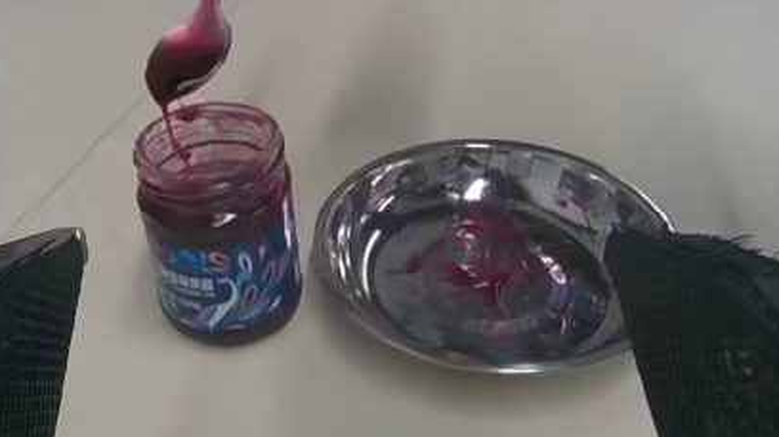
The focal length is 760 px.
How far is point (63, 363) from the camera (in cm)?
9.3
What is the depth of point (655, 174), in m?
0.36
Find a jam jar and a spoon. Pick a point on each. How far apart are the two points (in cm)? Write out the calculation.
Jam jar: pixel (214, 195), depth ≈ 24.9 cm
Spoon: pixel (193, 48), depth ≈ 27.2 cm
Difference in the image plane ≈ 5.3 cm
Depth difference = 27.2 - 24.9 = 2.3 cm
Straight-line distance = √(difference in the image plane² + depth difference²) = √(5.3² + 2.3²) = 5.8 cm
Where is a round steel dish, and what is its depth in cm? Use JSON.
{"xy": [461, 247], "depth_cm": 31.6}
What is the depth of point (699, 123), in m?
0.40
